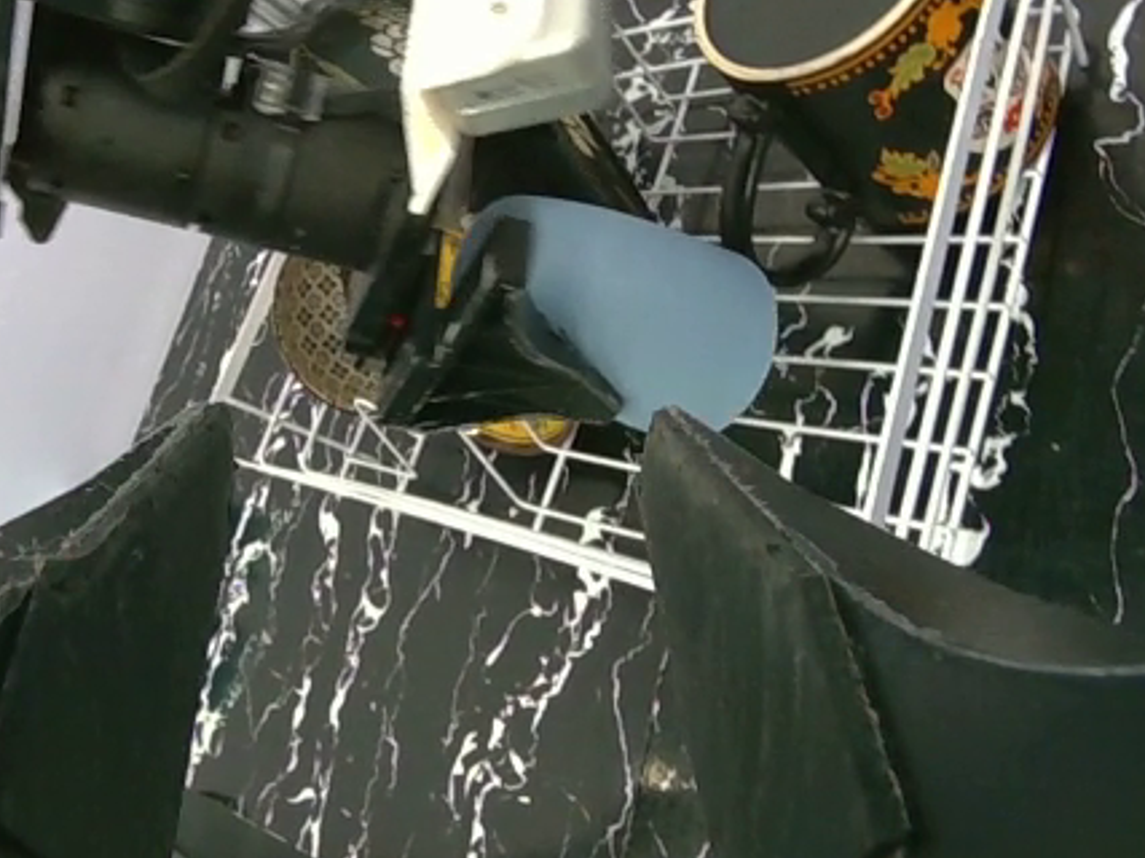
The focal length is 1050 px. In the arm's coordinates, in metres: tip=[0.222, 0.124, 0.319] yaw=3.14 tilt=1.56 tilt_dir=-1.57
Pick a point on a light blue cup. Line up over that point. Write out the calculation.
Light blue cup: pixel (671, 315)
Going straight down, the gripper lands at: (1142, 807)
Gap right in the image: about -0.050 m
Gap up in the image: about 0.143 m
Image right, in the arm's axes = (cos(yaw), sin(yaw)) = (cos(3.14), sin(3.14)) = (-1.000, 0.002)
Image up, in the arm's axes = (-sin(yaw), cos(yaw)) = (-0.002, -1.000)
Move = gap right * image right + gap up * image up = -0.050 * (-1.000, 0.002) + 0.143 * (-0.002, -1.000) = (0.050, -0.143) m
Goal = tip + move = (0.222, 0.124) + (0.050, -0.143) = (0.272, -0.019) m
Length of the move = sqrt(0.050^2 + (-0.143)^2) = 0.151 m
Lined up before the move (within 0.02 m)? 0.151 >= 0.02, so no
